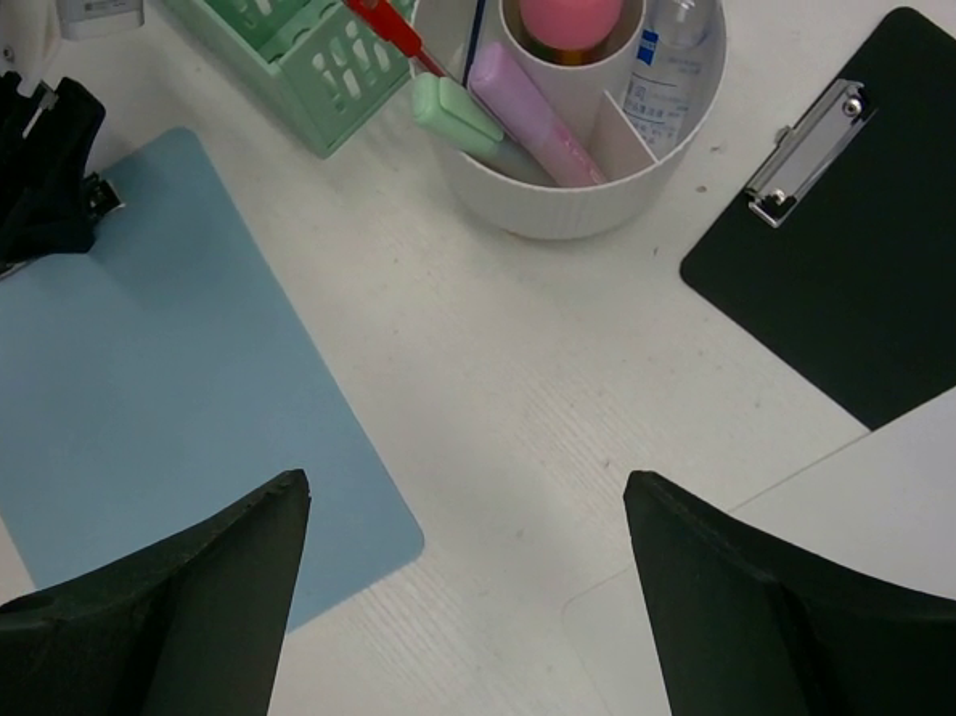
### Swiping the metal clip away from the gripper: right or left, from the camera's view?
right

### If the photo were mistakenly rotated 180 degrees and then flipped left-to-right, which side of centre would the metal clip be on, left or right?
right

